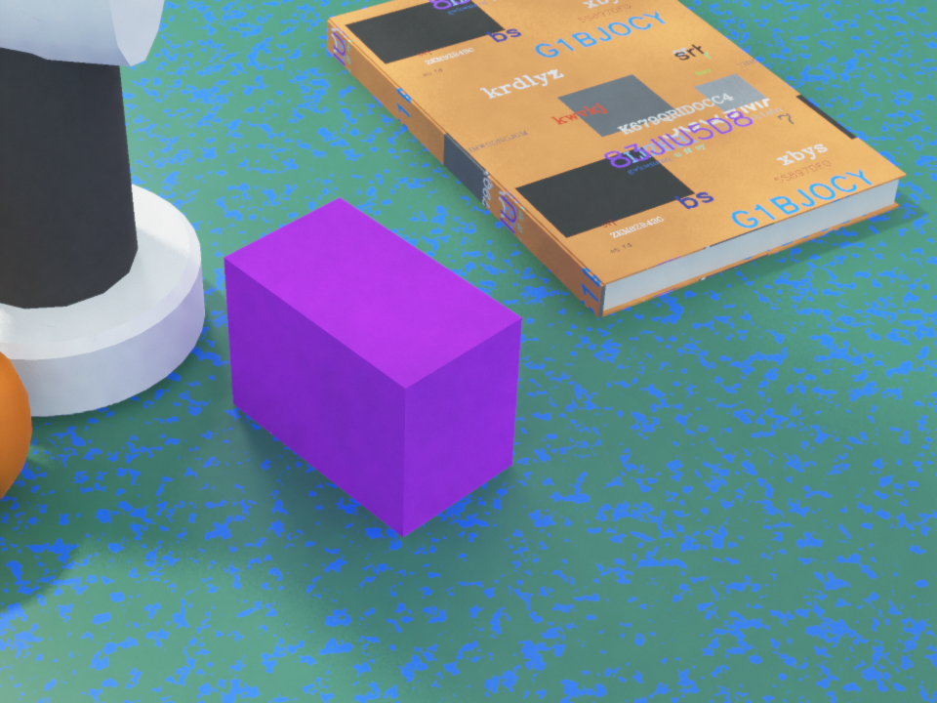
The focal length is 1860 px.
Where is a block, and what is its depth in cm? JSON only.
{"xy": [373, 362], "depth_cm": 60.8}
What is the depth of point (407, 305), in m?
0.631
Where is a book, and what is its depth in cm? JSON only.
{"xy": [615, 136], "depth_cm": 80.6}
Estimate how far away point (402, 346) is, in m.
0.614
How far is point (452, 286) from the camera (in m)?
0.639
